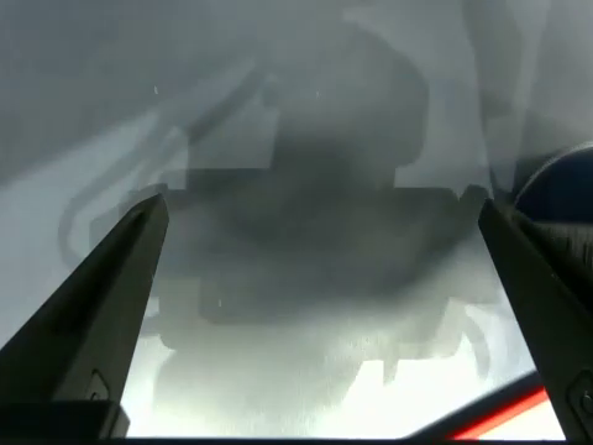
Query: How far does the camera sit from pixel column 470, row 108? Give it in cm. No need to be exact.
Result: Roughly 13 centimetres.
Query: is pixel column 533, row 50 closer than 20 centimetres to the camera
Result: Yes.
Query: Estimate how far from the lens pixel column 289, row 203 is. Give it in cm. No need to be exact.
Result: Roughly 13 centimetres.
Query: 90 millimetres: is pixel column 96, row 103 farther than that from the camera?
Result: Yes.
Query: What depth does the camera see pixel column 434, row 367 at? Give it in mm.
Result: Roughly 135 millimetres.
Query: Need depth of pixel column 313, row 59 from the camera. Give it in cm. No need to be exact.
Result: Roughly 13 centimetres.
